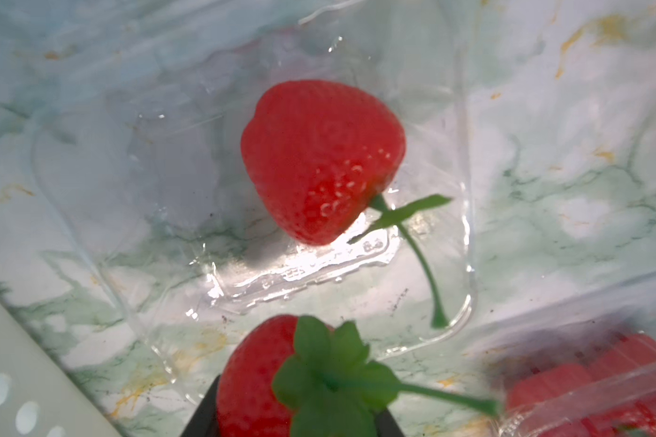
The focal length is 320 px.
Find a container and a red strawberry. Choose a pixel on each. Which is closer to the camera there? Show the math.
Container: pixel (137, 170), depth ≈ 10.5 cm
Red strawberry: pixel (322, 145), depth ≈ 8.0 cm
Compare the depths: 8.0 < 10.5
Closer: red strawberry
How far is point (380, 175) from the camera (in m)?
0.084
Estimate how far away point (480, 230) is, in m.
0.128
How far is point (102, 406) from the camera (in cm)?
14.7
